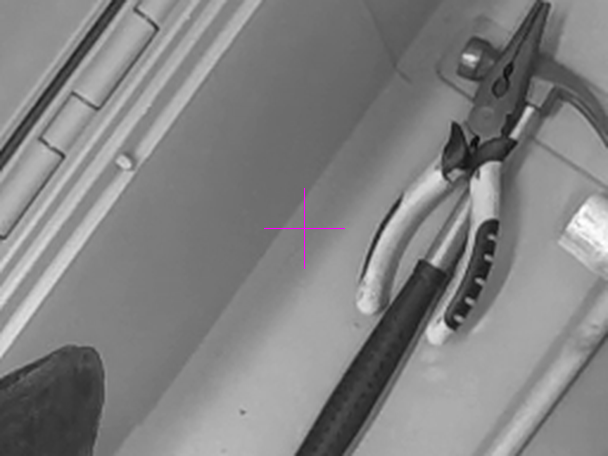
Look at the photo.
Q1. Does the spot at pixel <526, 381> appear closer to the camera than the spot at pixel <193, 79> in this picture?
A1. no

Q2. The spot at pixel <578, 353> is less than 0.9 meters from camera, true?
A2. yes

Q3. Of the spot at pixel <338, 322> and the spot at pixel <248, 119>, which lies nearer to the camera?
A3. the spot at pixel <248, 119>

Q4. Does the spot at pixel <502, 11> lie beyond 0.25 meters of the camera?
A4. yes

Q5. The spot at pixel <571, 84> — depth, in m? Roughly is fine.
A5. roughly 0.42 meters

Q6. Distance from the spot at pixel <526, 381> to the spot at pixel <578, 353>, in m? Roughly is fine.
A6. roughly 0.03 meters

